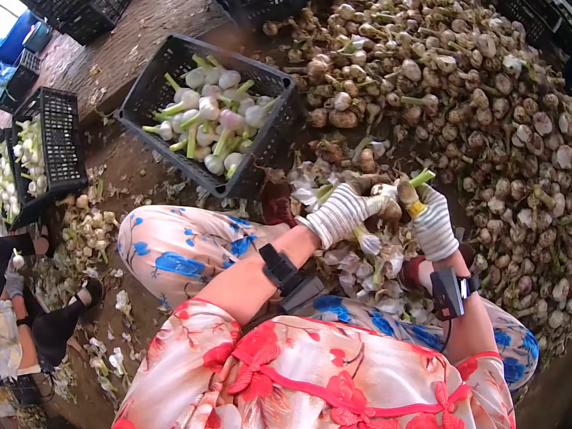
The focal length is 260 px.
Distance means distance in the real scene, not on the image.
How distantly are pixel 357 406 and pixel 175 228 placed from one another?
323mm

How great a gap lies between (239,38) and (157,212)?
683 mm

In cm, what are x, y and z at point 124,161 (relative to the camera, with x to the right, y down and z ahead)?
(-59.2, -19.2, 78.5)

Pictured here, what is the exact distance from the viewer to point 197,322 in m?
0.26

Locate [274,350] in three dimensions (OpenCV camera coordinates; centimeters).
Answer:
(-0.9, 12.3, 20.8)

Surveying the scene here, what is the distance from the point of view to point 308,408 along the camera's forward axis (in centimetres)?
14.9

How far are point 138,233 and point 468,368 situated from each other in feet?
1.63

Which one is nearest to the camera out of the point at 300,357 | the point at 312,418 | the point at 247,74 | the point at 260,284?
the point at 312,418

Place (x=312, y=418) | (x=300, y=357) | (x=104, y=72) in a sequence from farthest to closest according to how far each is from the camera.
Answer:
1. (x=104, y=72)
2. (x=300, y=357)
3. (x=312, y=418)

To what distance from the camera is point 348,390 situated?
0.18 metres

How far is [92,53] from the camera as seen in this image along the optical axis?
789 mm

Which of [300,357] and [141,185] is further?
[141,185]

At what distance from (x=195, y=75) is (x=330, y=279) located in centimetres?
65.5

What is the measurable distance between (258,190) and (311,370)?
1.780 feet

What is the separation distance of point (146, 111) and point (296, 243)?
621 millimetres

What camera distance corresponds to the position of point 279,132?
0.59m

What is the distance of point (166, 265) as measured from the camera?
1.077 feet

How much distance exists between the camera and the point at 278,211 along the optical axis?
62.0 centimetres

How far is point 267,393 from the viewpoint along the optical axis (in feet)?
0.55

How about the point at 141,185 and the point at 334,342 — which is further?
the point at 141,185

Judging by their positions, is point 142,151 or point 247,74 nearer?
point 247,74

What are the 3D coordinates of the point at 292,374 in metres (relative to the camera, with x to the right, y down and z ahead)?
(0.007, 0.136, 0.186)

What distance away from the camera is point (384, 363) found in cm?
20.9
